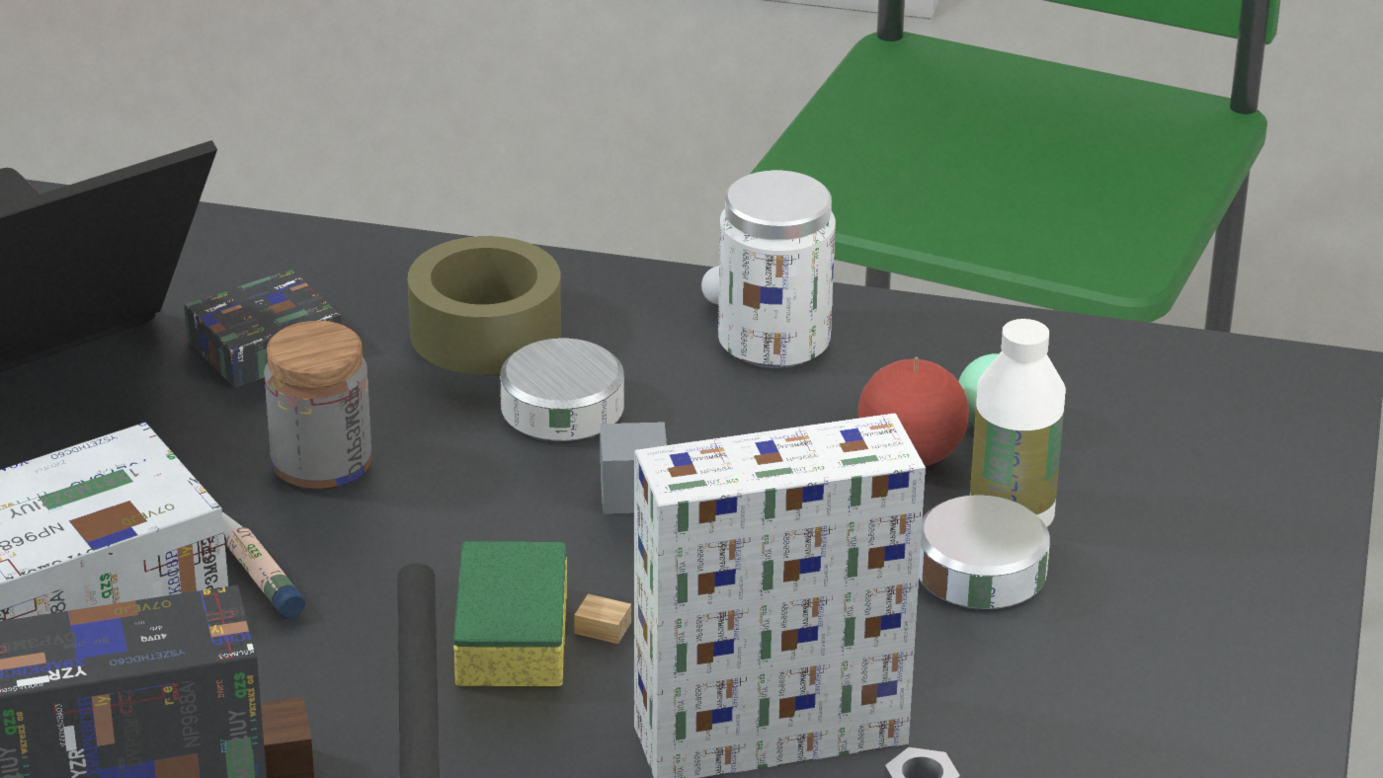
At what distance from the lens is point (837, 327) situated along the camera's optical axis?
240.1 centimetres

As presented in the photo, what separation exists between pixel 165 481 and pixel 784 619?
43.3 centimetres

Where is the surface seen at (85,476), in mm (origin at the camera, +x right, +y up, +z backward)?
(-385, -56, -2118)

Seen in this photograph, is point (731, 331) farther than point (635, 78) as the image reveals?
No

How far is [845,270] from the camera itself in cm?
397.0

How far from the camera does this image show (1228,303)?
3.48m

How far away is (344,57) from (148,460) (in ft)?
7.60

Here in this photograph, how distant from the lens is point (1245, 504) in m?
2.23

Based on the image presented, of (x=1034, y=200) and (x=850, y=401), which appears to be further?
(x=1034, y=200)

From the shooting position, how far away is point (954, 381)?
2.24 metres

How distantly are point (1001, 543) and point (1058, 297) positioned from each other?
988mm

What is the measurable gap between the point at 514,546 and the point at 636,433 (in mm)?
141

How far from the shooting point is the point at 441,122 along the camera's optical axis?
4254 millimetres

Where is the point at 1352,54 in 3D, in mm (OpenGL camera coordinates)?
(879, 444, -4430)

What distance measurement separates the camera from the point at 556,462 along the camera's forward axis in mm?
2258

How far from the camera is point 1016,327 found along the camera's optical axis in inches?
84.31

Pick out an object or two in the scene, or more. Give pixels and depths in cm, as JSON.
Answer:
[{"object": "sponge", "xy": [511, 614], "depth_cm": 205.7}, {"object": "can", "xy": [561, 390], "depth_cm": 226.7}]

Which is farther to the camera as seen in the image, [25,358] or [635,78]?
[635,78]
